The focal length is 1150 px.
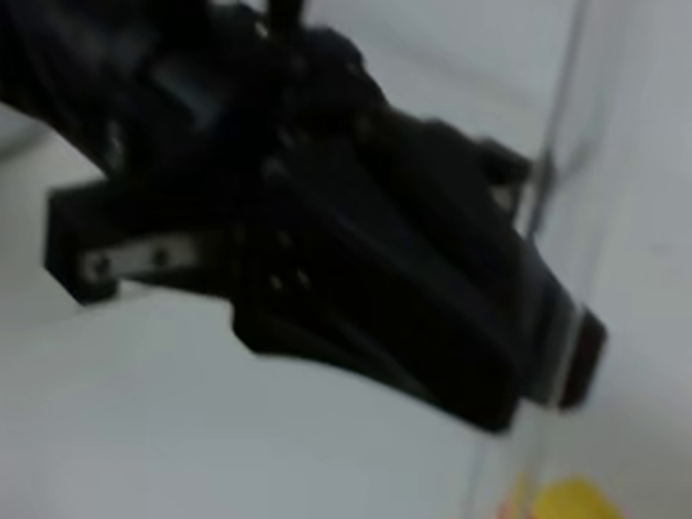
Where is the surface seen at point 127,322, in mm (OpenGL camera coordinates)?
(-152, -44, -795)

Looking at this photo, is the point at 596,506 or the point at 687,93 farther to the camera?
the point at 687,93

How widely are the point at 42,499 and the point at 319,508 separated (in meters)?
0.156

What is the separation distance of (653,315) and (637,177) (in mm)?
216

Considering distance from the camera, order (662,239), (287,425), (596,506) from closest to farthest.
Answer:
(596,506)
(287,425)
(662,239)

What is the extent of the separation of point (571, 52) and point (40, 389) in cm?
54.4

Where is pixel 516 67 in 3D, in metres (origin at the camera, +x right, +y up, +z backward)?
(0.155, 0.176, -1.102)

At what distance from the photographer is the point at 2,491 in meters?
0.633

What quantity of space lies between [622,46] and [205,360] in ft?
1.451

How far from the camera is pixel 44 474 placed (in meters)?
0.646

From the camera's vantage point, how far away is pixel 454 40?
46.55 inches

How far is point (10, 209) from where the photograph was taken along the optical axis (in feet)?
3.221

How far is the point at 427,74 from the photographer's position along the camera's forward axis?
121.2 centimetres

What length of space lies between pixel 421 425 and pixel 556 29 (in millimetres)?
483

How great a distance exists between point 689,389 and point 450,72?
0.575 m

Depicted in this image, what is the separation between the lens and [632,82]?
963 mm

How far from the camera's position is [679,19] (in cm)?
89.6

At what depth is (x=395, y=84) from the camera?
1.205 meters

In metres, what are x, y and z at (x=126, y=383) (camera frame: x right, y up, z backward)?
(-0.141, -0.079, -0.728)

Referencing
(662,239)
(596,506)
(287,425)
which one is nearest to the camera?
(596,506)

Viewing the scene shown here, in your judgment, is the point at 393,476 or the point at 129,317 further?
the point at 129,317

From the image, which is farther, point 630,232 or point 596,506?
point 630,232

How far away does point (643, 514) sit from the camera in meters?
0.603
